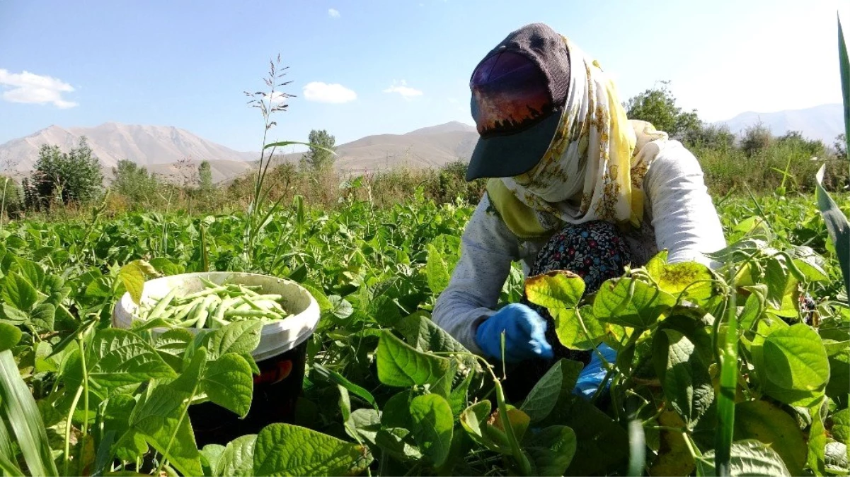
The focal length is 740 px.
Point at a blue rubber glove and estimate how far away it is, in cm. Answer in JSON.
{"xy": [515, 334], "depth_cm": 118.6}
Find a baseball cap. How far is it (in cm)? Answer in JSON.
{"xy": [519, 101], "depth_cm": 132.0}
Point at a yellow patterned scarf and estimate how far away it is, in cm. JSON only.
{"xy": [582, 162], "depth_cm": 142.1}
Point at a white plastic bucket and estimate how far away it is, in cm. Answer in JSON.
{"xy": [267, 355], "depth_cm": 91.6}
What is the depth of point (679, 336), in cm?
70.9
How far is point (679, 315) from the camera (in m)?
0.715
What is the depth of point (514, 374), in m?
1.312
